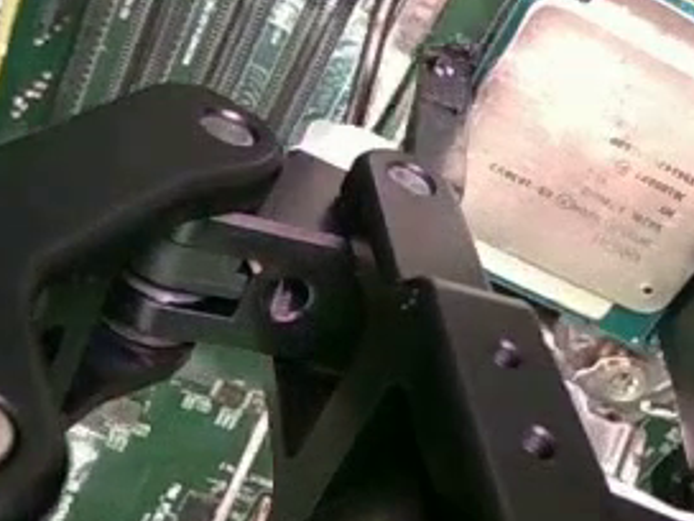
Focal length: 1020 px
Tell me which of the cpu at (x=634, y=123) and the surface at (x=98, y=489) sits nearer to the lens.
The cpu at (x=634, y=123) is the nearer one.
